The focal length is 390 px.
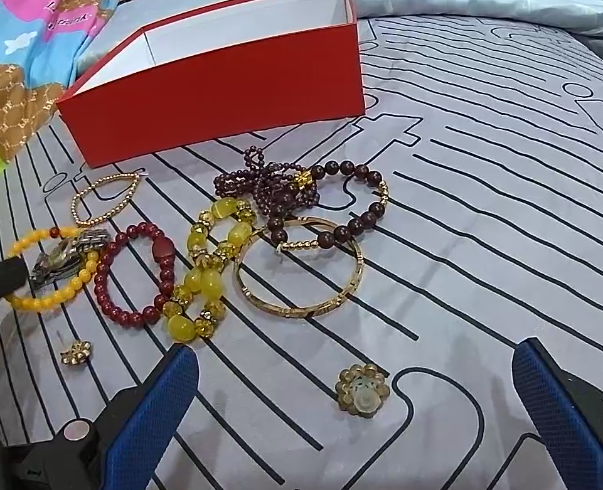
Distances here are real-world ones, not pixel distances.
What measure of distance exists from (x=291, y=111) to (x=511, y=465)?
232mm

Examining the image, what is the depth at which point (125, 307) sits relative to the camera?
0.604 feet

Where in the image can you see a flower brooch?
(362, 391)

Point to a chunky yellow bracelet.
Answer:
[205, 275]

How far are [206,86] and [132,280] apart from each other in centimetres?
12.9

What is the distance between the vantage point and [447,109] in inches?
9.34

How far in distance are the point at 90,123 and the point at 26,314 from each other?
0.143 meters

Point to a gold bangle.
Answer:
(299,275)

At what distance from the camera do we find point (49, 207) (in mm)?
265

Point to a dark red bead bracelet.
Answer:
(136,275)

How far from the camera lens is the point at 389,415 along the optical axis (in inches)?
4.91

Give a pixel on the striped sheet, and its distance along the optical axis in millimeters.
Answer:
(544, 255), 150 millimeters

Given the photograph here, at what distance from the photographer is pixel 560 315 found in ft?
0.426

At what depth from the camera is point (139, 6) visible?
0.643m

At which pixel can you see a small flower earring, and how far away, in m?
[76,354], 0.163 m

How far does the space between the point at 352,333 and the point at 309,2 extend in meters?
0.340

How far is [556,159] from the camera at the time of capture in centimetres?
18.5

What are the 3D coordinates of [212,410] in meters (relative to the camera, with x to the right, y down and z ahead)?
(-0.036, 0.064, 0.139)

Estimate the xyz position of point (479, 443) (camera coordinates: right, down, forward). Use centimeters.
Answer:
(5.8, 6.8, 10.9)

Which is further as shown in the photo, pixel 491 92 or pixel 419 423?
pixel 491 92

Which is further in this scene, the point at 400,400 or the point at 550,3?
the point at 550,3

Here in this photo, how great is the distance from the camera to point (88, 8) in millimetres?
571

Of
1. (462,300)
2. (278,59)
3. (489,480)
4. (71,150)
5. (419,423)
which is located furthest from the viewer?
(71,150)
